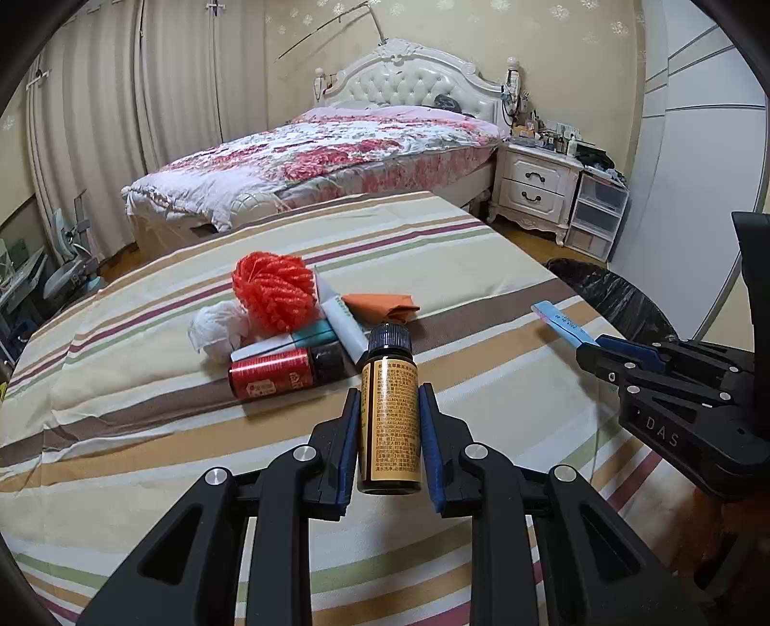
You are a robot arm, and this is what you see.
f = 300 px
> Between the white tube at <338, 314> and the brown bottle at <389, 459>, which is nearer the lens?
brown bottle
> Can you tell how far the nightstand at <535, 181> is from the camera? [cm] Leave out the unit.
148.5
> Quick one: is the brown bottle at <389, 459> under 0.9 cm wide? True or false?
False
